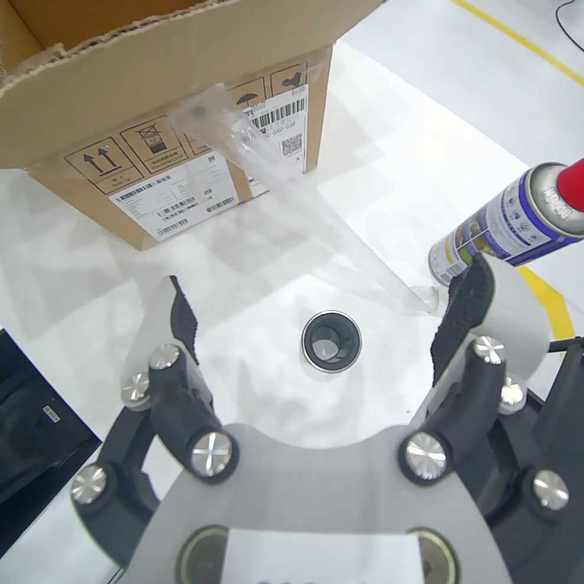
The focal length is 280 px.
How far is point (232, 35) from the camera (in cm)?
14.0
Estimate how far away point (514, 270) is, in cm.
9.4
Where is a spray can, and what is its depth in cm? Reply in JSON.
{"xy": [548, 210], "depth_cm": 18.8}
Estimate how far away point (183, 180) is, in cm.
25.3
